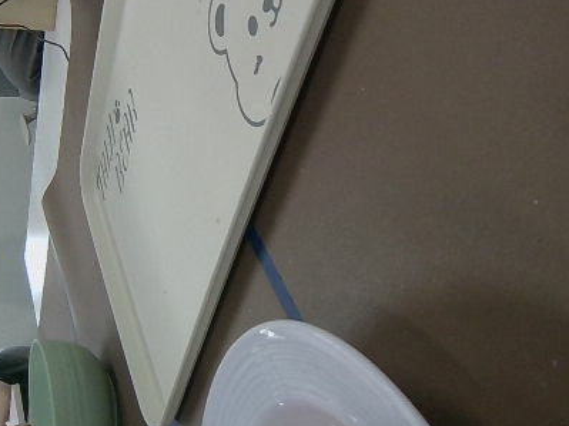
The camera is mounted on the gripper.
1. Distance of pixel (488, 187) from camera < 90 mm?
no
2. Kindly provide the distance between pixel (488, 187) and pixel (196, 326). A rough figure will do. Use a full sentence.
Taking depth into account, pixel (488, 187) and pixel (196, 326) are 221 mm apart.
3. Camera distance of pixel (275, 74)? A rough figure will do. Use a full sentence.
Looking through the camera, pixel (275, 74) is about 293 mm away.
4. Depth comparison between pixel (494, 261) and pixel (97, 198): which is farther? Use a full sentence.
Looking at pixel (494, 261) and pixel (97, 198), the one further back is pixel (97, 198).
5. Compare the depth of pixel (273, 66) and pixel (196, 326); which is closer to the camera? Use a full sentence.
In the comparison between pixel (273, 66) and pixel (196, 326), the closer to the camera is pixel (273, 66).
6. Judging from the image, how far is pixel (434, 27) from pixel (97, 198)? A rough figure will do. Use a full sentence.
The distance of pixel (434, 27) from pixel (97, 198) is about 443 mm.
